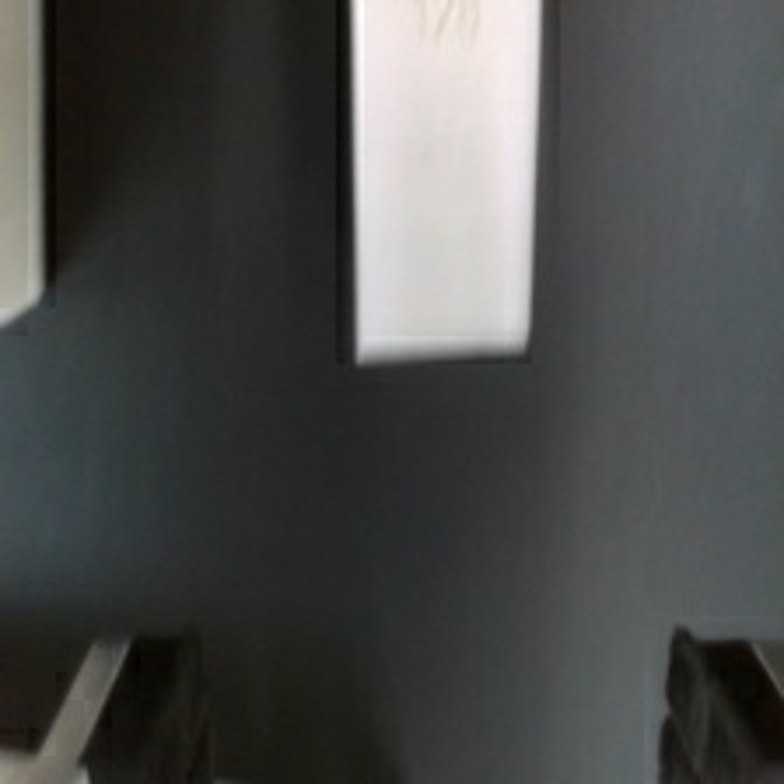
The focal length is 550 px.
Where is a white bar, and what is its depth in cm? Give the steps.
Position in the image: (446, 92)
Opposite edges: (355, 182), (533, 182)
Apparent size = 533 - 355 = 178 px
True size ~ 3.1 cm
Distance = focal length * true size / apparent size = 550 * 3.1 / 178 = 9.6 cm
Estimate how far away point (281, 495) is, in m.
0.14
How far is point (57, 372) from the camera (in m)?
0.13
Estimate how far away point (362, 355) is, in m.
0.10
